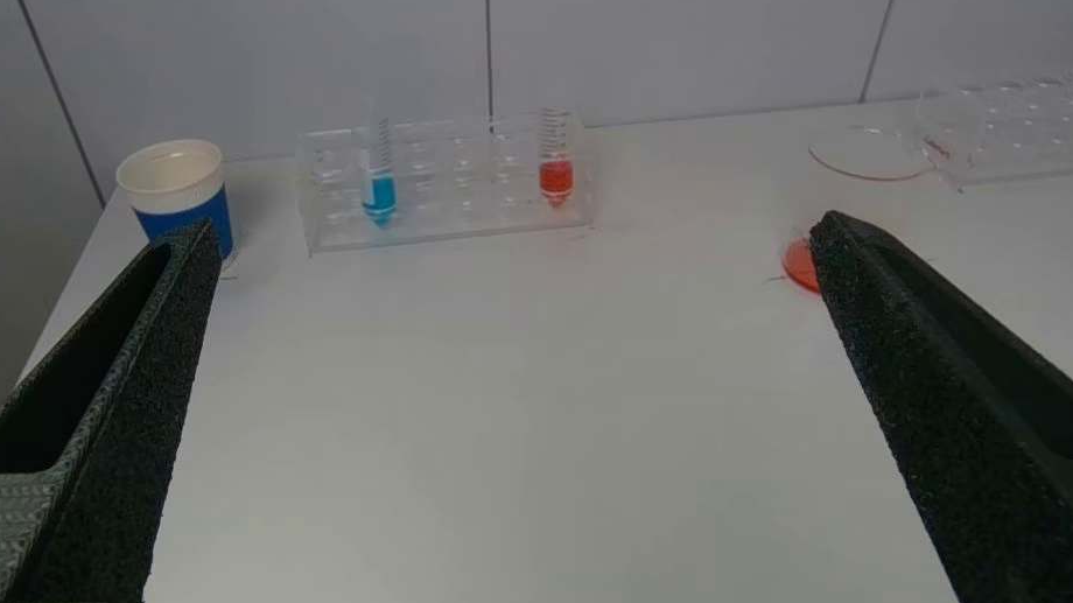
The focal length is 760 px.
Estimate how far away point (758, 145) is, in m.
0.737
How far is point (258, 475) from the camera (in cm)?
45.6
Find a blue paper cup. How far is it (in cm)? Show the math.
Location: (169, 175)
Edge pixels: (136, 212), (226, 199)
Apparent size = sqrt((226 - 136)^2 + (212 - 199)^2) = 91 px
Real size ≈ 6.5 cm
Depth = focal length * real size / apparent size = 760 * 6.5 / 91 = 54.3 cm
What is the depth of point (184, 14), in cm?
66.5
